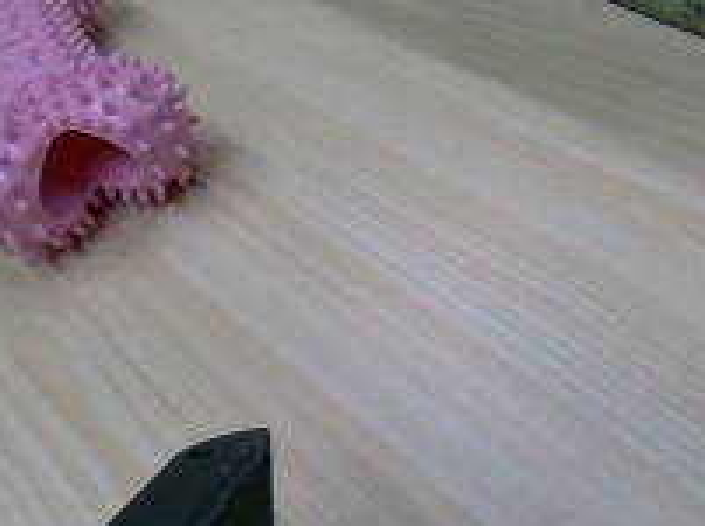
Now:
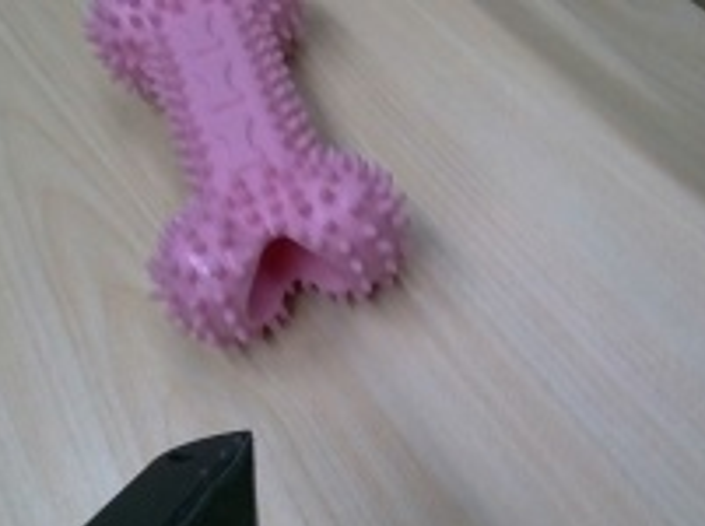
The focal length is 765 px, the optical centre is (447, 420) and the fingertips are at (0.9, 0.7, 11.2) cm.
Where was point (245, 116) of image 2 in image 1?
[29, 46]
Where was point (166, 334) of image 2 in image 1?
out of view
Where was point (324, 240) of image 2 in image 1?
[105, 121]
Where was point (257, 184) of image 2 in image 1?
[40, 90]
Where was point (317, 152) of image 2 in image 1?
[93, 55]
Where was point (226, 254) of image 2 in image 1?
[10, 146]
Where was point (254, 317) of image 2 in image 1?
[51, 212]
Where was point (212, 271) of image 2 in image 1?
out of view
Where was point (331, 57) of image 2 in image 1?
[131, 30]
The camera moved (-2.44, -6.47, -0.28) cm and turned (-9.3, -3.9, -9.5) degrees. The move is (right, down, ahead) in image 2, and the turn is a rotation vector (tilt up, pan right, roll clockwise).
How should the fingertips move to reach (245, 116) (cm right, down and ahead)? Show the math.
Match in image 1: (29, 46)
Lens distortion: small
With the camera's turn undone = (29, 46) rotated by (9.3, 3.9, 9.5) degrees = (136, -173)
Shift in y = -173 - 116 = -289 px
Pixels from centre = -173 - 420 = -593 px
Depth = (focal length × move down - pixels from centre × move ahead) / shift = (765 × (-6.47) - (-593) × (-0.28)) / (-289) = (-4949.55 - 166.04) / (-289) = -5115.59 / (-289) = 17.7 cm
Right of the camera = (x - centre x) × depth / focal length = (245 - 447) × 17.7 / 765 = -4.7 cm
Down from the camera = (y - centre y) × depth / focal length = (116 - 420) × 17.7 / 765 = -7.0 cm
Offset = (right, down, depth) - fingertips = (-4.7, -7.0, 17.7) - (0.9, 0.7, 11.2) = (-5.6, -7.7, 6.5) cm
Between the fingers? no
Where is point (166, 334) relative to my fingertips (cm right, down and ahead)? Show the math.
Match in image 1: out of view, so can't triangulate
Depth by eye ≈ 18.8 cm
Right of the camera = (x - centre x) × depth / focal length = (166 - 447) × 18.8 / 765 = -6.9 cm
Down from the camera = (y - centre y) × depth / focal length = (334 - 420) × 18.8 / 765 = -2.1 cm
Offset = (right, down, depth) - fingertips = (-6.9, -2.1, 18.8) - (0.9, 0.7, 11.2) = (-7.8, -2.8, 7.6) cm
Between the fingers? no
